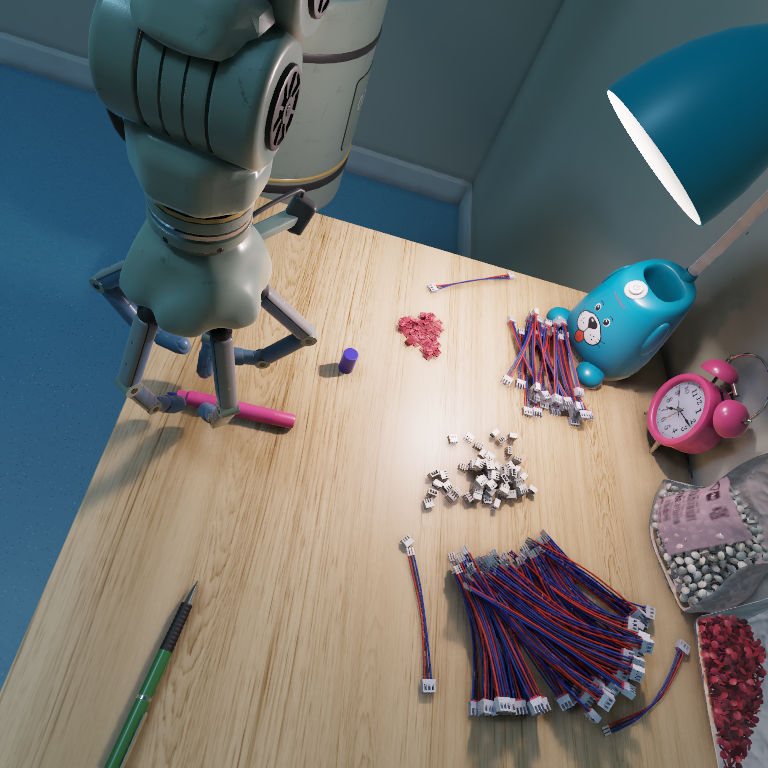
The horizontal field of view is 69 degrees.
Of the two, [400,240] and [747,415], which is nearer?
[747,415]

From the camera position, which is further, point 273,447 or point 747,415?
point 747,415

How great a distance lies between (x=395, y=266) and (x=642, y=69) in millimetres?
335

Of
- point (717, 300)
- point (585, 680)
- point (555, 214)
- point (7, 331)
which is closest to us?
point (585, 680)

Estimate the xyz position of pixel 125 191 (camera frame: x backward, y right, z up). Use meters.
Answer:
(-1.625, -0.748, 0.557)

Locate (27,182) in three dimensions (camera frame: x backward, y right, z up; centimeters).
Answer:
(-154.4, -98.1, 55.4)

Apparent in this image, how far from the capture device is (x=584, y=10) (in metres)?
1.321

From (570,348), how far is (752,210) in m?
0.222

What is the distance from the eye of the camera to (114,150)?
169.9cm

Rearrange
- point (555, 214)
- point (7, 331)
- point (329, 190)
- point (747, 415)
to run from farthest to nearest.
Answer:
point (7, 331) > point (555, 214) > point (329, 190) > point (747, 415)

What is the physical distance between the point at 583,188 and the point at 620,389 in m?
0.576

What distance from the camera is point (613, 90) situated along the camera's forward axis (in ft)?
1.406

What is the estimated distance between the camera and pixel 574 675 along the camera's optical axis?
45.3 centimetres

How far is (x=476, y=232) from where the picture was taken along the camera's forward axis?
5.809ft

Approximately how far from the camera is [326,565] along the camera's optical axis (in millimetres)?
474

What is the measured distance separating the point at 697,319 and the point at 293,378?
1.647 ft

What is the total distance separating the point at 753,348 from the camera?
59.9 centimetres

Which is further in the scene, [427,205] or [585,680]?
[427,205]

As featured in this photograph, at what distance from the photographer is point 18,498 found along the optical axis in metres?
1.122

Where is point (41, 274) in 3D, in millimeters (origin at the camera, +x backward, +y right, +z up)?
(-1404, -857, 274)

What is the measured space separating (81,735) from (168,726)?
0.054 metres

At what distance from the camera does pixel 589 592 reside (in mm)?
528

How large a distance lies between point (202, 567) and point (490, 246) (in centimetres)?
134.2
